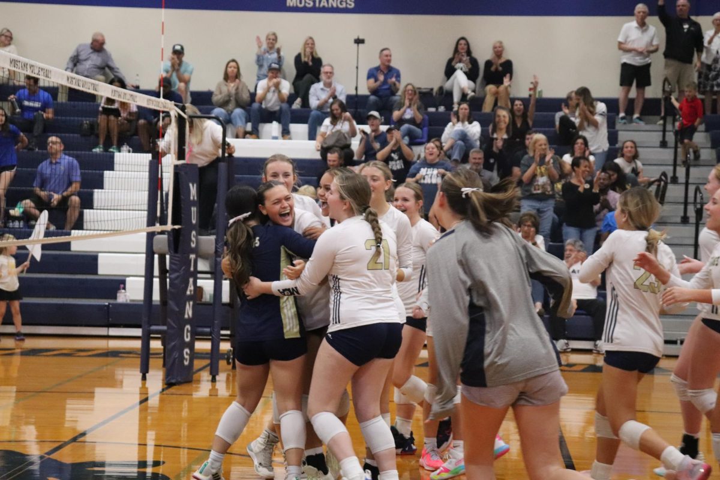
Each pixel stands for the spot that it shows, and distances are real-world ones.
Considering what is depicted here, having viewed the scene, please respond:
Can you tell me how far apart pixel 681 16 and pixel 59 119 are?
10.5 meters

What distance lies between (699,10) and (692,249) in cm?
594

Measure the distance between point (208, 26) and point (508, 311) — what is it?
14.8 metres

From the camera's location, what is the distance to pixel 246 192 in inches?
183

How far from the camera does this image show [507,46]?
16641 mm

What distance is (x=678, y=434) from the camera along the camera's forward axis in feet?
20.9

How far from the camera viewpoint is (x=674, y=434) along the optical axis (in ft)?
20.9

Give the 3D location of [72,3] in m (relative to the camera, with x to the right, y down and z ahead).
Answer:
(-5.66, -4.65, 16.84)

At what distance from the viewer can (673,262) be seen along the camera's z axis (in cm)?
480

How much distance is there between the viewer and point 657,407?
24.4 ft

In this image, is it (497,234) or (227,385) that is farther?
(227,385)

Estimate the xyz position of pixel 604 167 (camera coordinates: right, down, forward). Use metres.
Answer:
(3.42, -1.01, 11.97)

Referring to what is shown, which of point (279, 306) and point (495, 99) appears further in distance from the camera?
point (495, 99)

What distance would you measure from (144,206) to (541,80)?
839 centimetres

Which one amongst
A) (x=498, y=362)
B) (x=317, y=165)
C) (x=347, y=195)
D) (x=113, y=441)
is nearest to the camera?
(x=498, y=362)

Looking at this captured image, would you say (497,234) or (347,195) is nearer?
(497,234)

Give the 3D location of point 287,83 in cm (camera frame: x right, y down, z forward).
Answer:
(-131, -281, 1538)

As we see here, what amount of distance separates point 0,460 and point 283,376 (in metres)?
2.07

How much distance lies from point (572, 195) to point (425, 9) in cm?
671

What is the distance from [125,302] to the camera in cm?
1120

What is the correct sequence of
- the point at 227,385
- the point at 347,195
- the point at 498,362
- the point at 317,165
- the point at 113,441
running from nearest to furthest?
1. the point at 498,362
2. the point at 347,195
3. the point at 113,441
4. the point at 227,385
5. the point at 317,165

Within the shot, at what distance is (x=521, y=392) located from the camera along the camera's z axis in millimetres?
3391

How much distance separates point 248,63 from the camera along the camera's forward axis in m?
16.9
